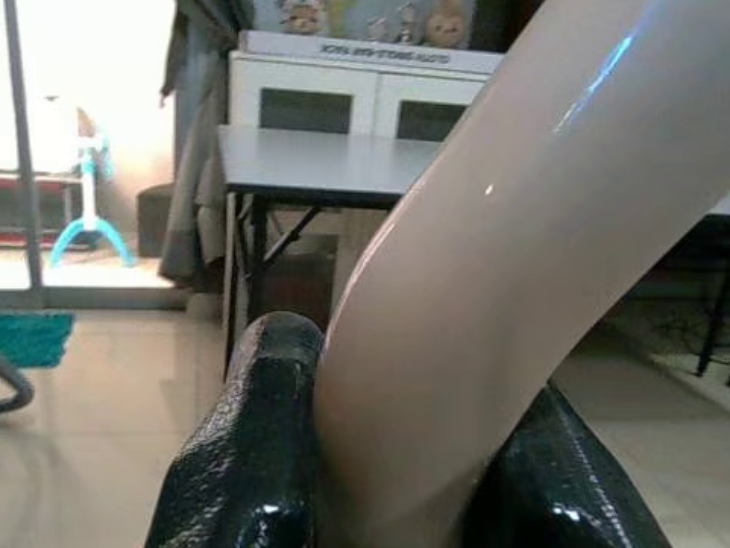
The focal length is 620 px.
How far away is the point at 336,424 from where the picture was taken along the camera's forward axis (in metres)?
0.06

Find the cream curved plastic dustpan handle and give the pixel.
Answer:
[507,245]

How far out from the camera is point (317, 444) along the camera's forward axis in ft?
0.21

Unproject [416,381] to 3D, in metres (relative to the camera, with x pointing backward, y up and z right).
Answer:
(-0.059, -0.010, 0.005)

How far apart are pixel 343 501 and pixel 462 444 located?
0.048 feet

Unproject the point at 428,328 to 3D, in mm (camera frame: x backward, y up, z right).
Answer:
(-58, -5, 6)

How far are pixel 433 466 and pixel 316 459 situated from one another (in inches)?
0.47

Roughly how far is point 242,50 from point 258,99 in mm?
101

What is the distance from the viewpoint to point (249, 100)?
1.31m

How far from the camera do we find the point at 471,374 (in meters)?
0.06

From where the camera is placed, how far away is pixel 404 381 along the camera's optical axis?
0.06m

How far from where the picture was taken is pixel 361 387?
0.06m

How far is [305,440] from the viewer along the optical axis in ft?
0.20

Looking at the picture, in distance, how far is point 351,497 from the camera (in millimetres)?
65
